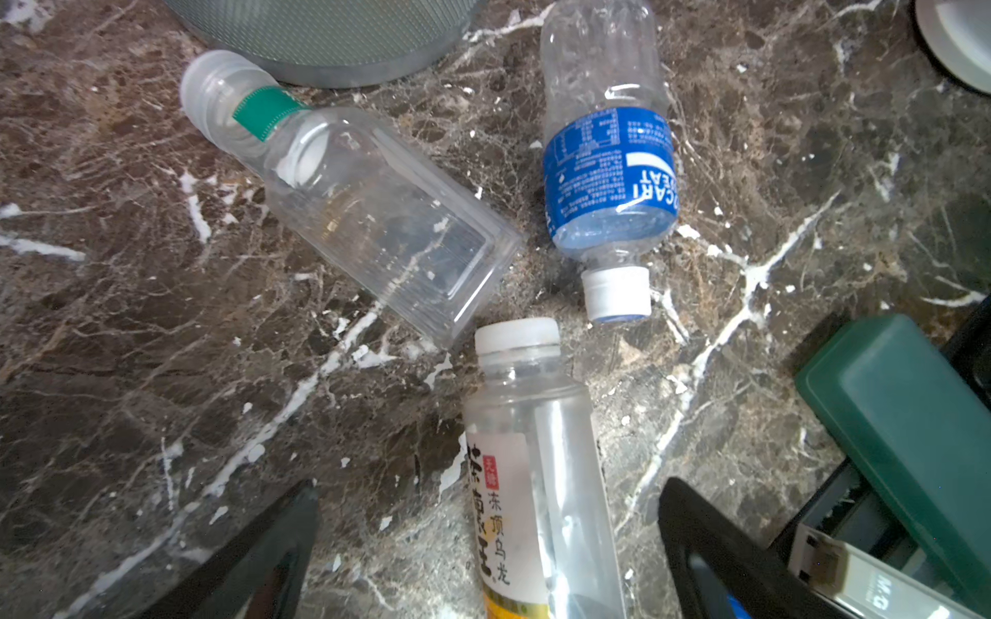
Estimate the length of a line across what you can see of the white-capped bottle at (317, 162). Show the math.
Actual size ~ 16.2 cm
Opposite edges: (192, 63), (488, 297)
Size in pixels = sqrt((488 - 192)**2 + (297 - 63)**2) = 377 px
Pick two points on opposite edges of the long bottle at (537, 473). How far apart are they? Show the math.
Actual size ~ 5.3 cm
Opposite edges: (469, 485), (599, 464)
Size in pixels = sqrt((599 - 469)**2 + (485 - 464)**2) = 132 px
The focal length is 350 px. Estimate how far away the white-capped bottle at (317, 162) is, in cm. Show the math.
Depth = focal length * actual size / size in pixels = 350 * 16.2 / 377 = 15.0 cm
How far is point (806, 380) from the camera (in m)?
0.210
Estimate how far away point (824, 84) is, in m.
0.269
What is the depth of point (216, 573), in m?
0.063
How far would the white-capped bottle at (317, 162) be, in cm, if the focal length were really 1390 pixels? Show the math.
Depth = focal length * actual size / size in pixels = 1390 * 16.2 / 377 = 59.7 cm
